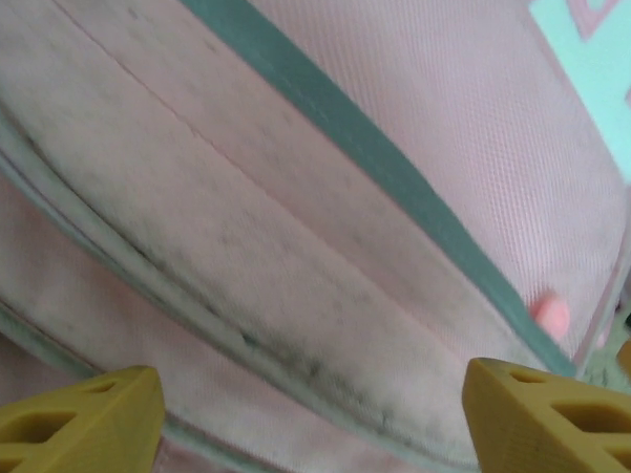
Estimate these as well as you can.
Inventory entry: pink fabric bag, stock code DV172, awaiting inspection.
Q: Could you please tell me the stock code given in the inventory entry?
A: DV172
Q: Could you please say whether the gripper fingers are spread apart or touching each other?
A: Spread apart
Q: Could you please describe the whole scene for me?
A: The view is filled by a close-up of a pale pink fabric item, which looks like a bag, with a green strip and greyish piped seams running diagonally across it. Two yellow gripper fingers reach in at the lower left and lower right corners. Part of a pale mint patch is visible at the upper right.
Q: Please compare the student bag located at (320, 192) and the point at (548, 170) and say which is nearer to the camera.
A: student bag located at (320, 192)
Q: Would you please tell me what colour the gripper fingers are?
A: Yellow
